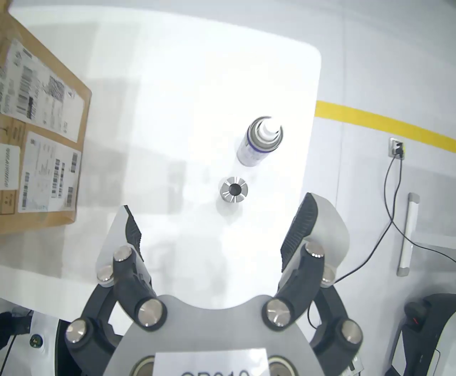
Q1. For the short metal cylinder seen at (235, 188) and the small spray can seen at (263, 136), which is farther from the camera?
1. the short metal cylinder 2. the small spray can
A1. 1

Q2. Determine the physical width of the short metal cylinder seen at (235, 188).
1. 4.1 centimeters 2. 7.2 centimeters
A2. 1

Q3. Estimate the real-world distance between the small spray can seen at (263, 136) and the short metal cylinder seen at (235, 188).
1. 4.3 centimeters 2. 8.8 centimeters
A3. 2

